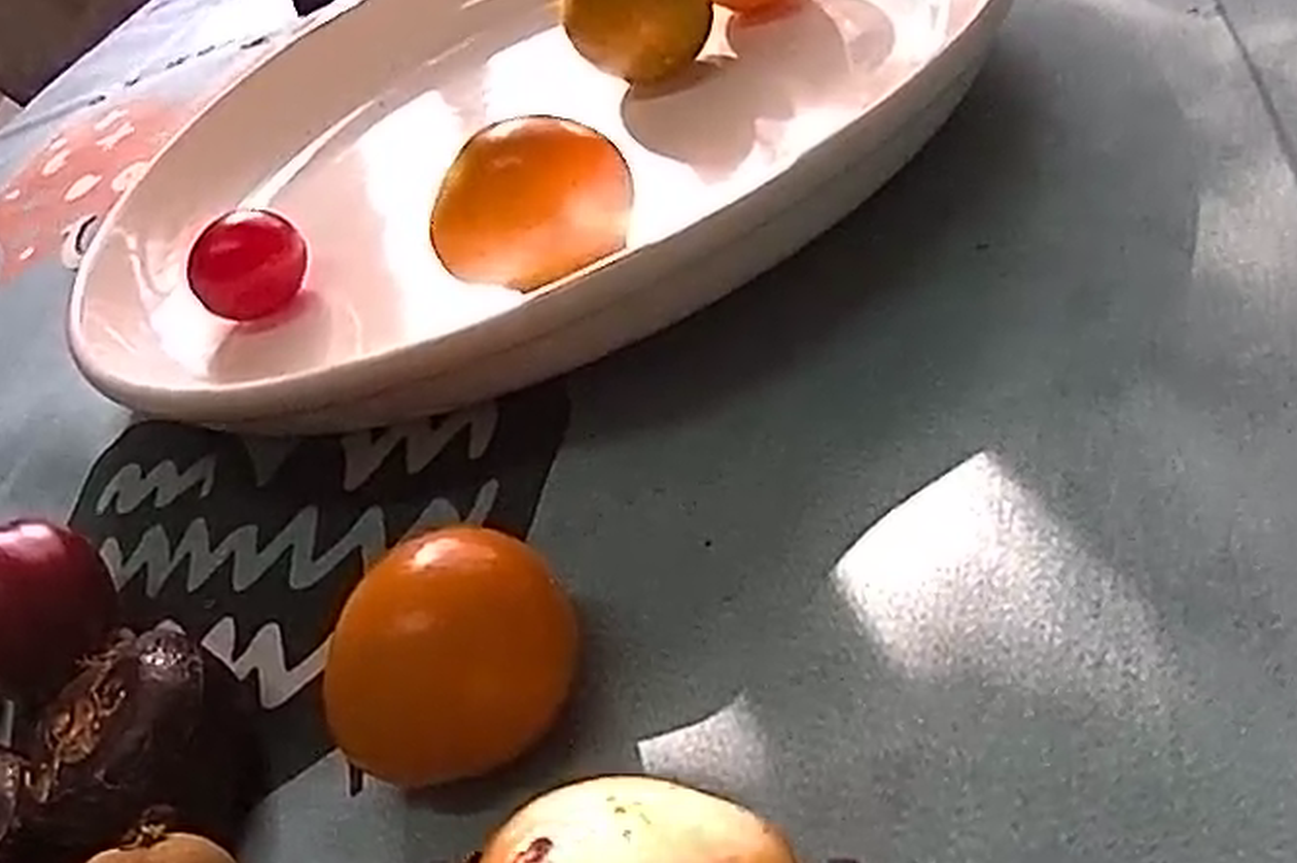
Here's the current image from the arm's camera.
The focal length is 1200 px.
- will need to grip the small orange fruit @ (457,638), how wide is it
A: 36 mm
B: 3 mm
C: 8 mm
D: 17 mm
- A
- Compare the depth of the small orange fruit @ (457,638) and the cherry tomato @ (253,261). Which is farther?
A: the cherry tomato
B: the small orange fruit
- A
